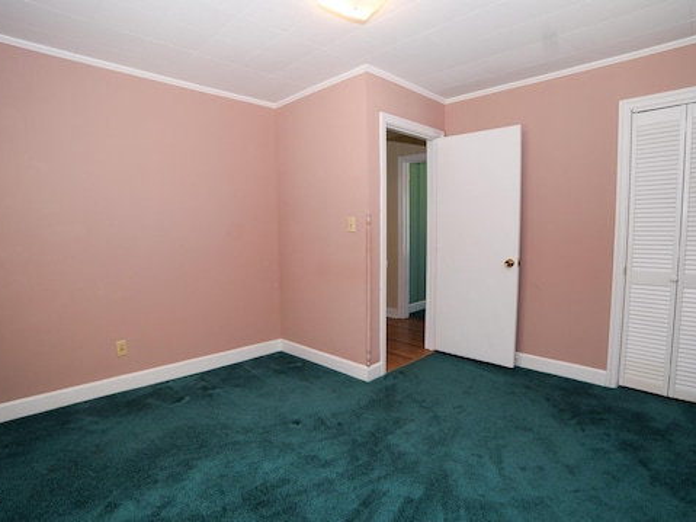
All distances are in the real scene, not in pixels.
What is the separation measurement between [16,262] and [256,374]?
1830mm

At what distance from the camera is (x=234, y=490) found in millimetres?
1878

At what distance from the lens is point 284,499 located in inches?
71.4

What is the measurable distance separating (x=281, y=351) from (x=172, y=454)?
69.9 inches

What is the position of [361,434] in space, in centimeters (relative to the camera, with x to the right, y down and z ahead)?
(8, 104, 238)

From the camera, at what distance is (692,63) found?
253 cm

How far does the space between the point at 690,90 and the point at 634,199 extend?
734 mm

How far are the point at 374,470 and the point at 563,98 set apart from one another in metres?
2.97

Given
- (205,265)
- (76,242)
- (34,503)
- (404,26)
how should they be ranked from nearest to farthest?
1. (34,503)
2. (404,26)
3. (76,242)
4. (205,265)

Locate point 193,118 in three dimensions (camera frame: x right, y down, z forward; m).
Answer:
(-1.26, -1.16, 3.23)

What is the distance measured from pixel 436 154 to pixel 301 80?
136cm

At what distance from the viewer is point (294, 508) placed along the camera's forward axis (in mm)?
1758

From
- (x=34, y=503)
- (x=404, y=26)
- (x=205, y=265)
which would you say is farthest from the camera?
(x=205, y=265)

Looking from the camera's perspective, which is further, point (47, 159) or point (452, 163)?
point (452, 163)

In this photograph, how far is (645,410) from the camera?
260 centimetres

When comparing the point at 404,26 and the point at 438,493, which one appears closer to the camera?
the point at 438,493

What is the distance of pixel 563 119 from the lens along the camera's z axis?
3052 millimetres

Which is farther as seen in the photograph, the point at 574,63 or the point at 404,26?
the point at 574,63

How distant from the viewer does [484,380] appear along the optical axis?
3.15m

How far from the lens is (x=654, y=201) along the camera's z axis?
2706mm

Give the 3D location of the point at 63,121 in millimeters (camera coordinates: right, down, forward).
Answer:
(-1901, -932, 2644)

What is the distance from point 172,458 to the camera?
2.14 meters

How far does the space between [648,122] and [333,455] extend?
300cm
